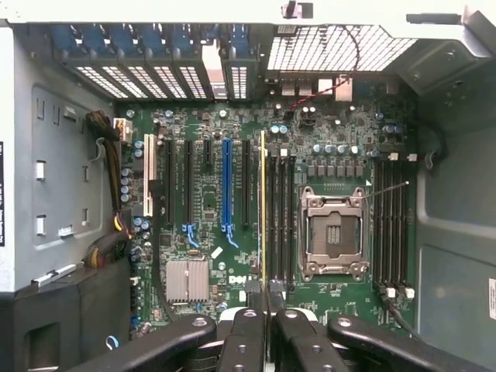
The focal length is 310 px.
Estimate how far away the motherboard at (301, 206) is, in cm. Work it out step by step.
True size ≈ 31.6 cm
Edges: (125, 206), (414, 206)
Size in pixels = 414 - 125 = 289 px
Distance = focal length · true size / size in pixels = 310 · 31.6 / 289 = 33.9 cm
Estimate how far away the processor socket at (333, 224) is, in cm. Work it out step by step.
True size ≈ 8.3 cm
Edges: (333, 196), (333, 273)
Size in pixels = 273 - 196 = 77 px
Distance = focal length · true size / size in pixels = 310 · 8.3 / 77 = 33.4 cm
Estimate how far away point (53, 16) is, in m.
0.179
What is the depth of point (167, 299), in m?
0.321
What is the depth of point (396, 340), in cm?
9.0
